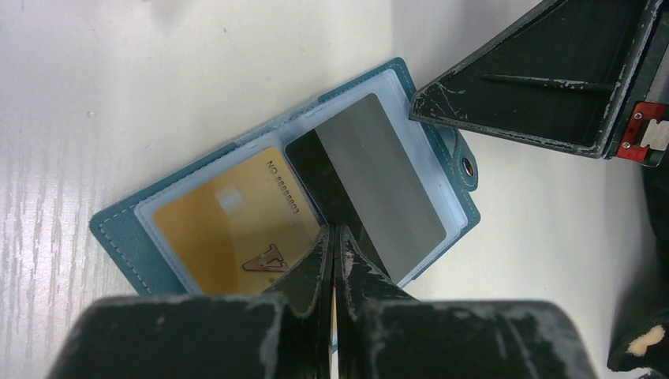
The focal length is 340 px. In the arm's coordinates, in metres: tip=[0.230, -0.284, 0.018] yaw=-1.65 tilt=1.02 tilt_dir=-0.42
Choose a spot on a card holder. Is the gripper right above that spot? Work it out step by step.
Card holder: pixel (377, 173)
Where the gripper would land: (323, 231)
Offset right in the image ≈ 0.023 m
Offset up in the image ≈ 0.028 m
Image right, in the arm's axes = (cos(yaw), sin(yaw)) = (cos(-1.65), sin(-1.65)) = (-0.079, -0.997)
Image up, in the arm's axes = (-sin(yaw), cos(yaw)) = (0.997, -0.079)
Move = offset right * image right + offset up * image up = 0.023 * (-0.079, -0.997) + 0.028 * (0.997, -0.079) = (0.026, -0.025) m
Goal = tip + move = (0.230, -0.284) + (0.026, -0.025) = (0.256, -0.309) m
Distance to move = sqrt(0.026^2 + (-0.025)^2) = 0.036 m
Lined up (within 0.02 m)? 0.036 >= 0.02, so no
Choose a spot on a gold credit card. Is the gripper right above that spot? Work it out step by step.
Gold credit card: pixel (237, 227)
Where the gripper would land: (323, 231)
Offset right in the image ≈ -0.041 m
Offset up in the image ≈ 0.004 m
Image right, in the arm's axes = (cos(yaw), sin(yaw)) = (cos(-1.65), sin(-1.65)) = (-0.079, -0.997)
Image up, in the arm's axes = (-sin(yaw), cos(yaw)) = (0.997, -0.079)
Move = offset right * image right + offset up * image up = -0.041 * (-0.079, -0.997) + 0.004 * (0.997, -0.079) = (0.007, 0.041) m
Goal = tip + move = (0.230, -0.284) + (0.007, 0.041) = (0.237, -0.243) m
Distance to move = sqrt(0.007^2 + 0.041^2) = 0.042 m
Lined up (within 0.02 m)? 0.042 >= 0.02, so no
